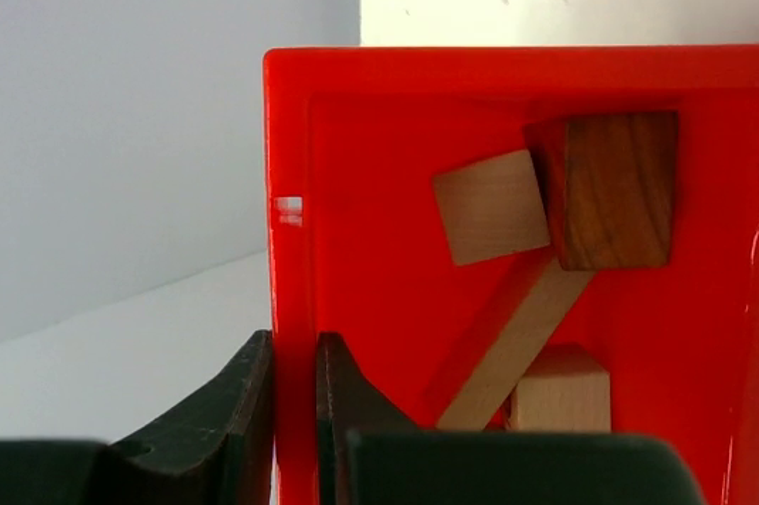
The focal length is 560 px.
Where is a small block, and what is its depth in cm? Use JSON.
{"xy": [490, 200], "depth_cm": 16.1}
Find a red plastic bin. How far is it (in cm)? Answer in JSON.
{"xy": [363, 122], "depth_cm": 16.5}
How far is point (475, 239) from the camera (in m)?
0.166
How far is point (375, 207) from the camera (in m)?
0.171
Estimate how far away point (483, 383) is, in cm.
17.3
